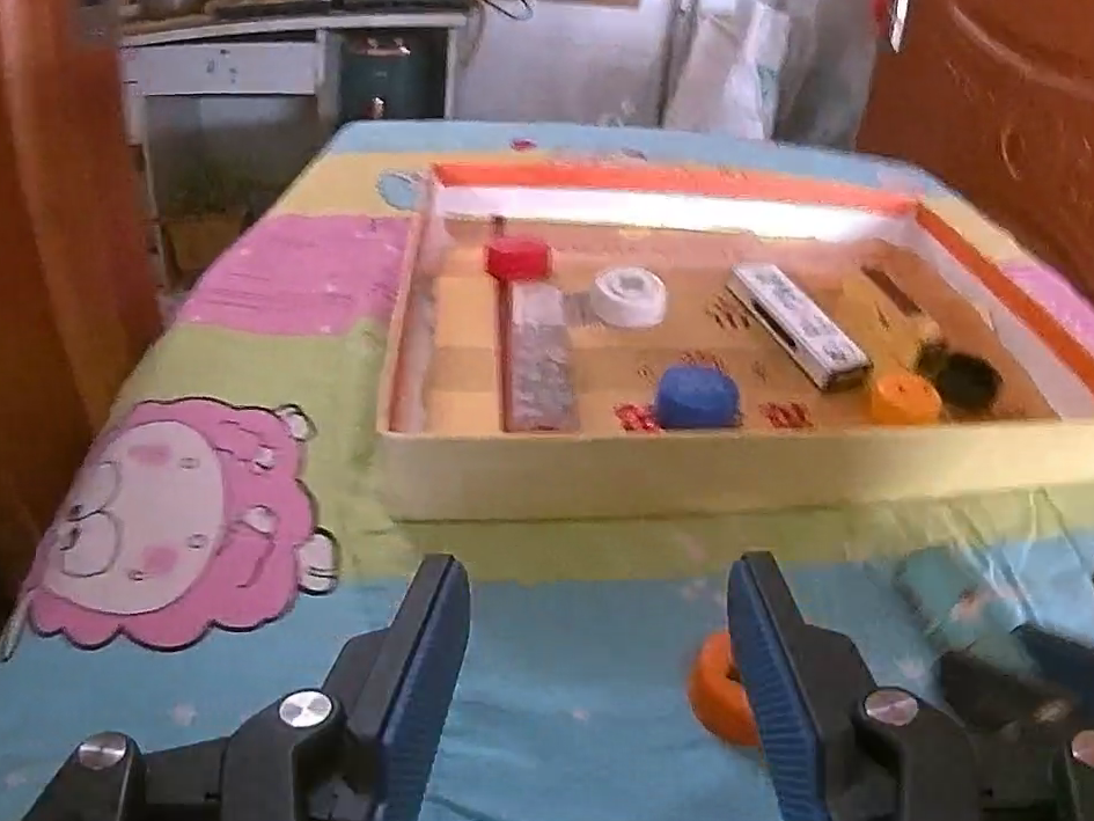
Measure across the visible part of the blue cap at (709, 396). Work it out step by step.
Real size ~ 2.9 cm
Endpoints: (655, 396), (739, 396)
Size in the image = 739 - 655 = 84 px
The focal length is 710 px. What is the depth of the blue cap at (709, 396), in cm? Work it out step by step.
Depth = focal length * real size / size in the image = 710 * 2.9 / 84 = 24.5 cm
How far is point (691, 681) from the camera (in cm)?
16.2
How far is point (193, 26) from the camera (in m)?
1.317
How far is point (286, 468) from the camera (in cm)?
20.8
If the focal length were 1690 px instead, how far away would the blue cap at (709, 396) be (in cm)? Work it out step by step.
Depth = focal length * real size / size in the image = 1690 * 2.9 / 84 = 58.3 cm
